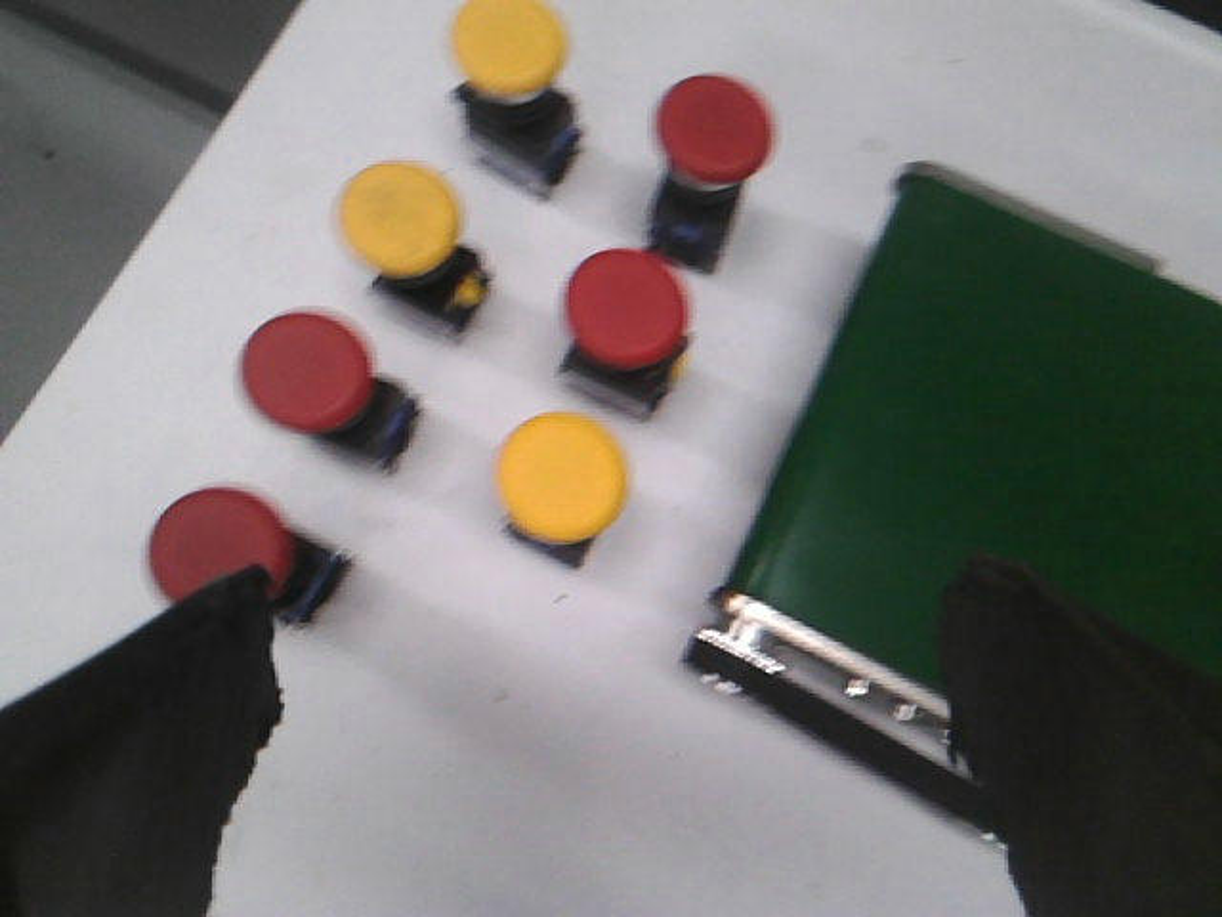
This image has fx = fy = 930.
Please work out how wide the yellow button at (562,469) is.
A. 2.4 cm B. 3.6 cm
B
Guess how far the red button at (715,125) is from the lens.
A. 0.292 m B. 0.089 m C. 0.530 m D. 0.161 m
A
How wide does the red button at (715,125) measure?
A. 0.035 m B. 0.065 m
A
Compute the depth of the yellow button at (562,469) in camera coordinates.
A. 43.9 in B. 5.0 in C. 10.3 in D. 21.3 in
C
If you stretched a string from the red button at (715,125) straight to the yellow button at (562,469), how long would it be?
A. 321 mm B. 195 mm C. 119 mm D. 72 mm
C
